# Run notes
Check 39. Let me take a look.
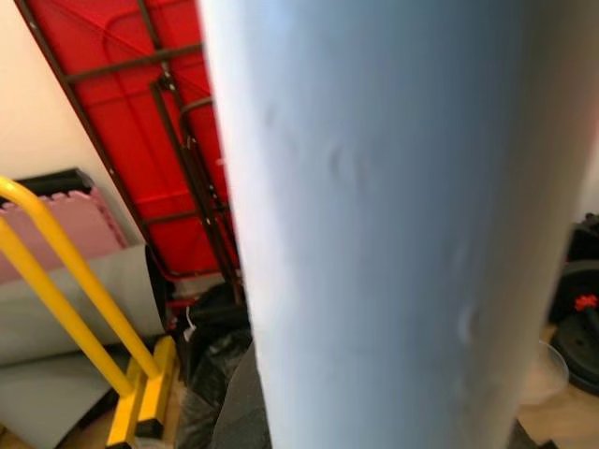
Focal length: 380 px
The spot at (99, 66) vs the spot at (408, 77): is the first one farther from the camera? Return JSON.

{"estimate": true}

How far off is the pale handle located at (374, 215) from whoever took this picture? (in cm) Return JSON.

{"estimate_cm": 9.5}

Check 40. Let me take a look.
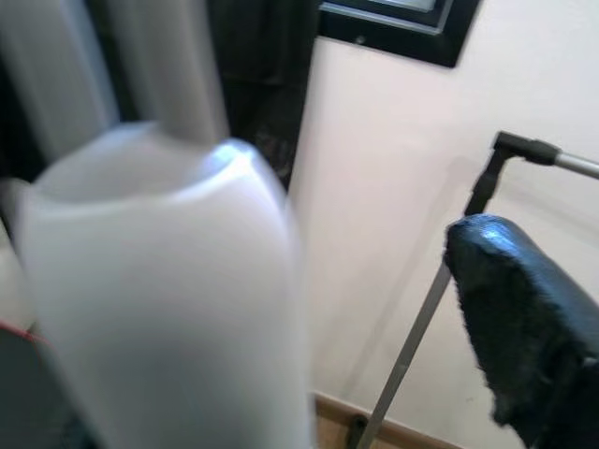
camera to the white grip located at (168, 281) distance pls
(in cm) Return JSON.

{"estimate_cm": 5.9}

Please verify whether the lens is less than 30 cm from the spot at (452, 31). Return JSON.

{"estimate": false}

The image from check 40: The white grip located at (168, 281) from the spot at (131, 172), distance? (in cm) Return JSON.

{"estimate_cm": 2.1}

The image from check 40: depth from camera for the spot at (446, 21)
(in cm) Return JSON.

{"estimate_cm": 47.5}

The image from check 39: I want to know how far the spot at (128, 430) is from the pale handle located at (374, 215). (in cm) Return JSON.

{"estimate_cm": 111.5}

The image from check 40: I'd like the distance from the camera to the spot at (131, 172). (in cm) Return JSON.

{"estimate_cm": 6.6}

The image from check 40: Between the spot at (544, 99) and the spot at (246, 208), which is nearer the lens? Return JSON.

{"estimate": "spot at (246, 208)"}

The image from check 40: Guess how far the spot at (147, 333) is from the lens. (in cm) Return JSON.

{"estimate_cm": 6.1}

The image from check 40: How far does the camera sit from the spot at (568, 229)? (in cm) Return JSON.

{"estimate_cm": 52.6}

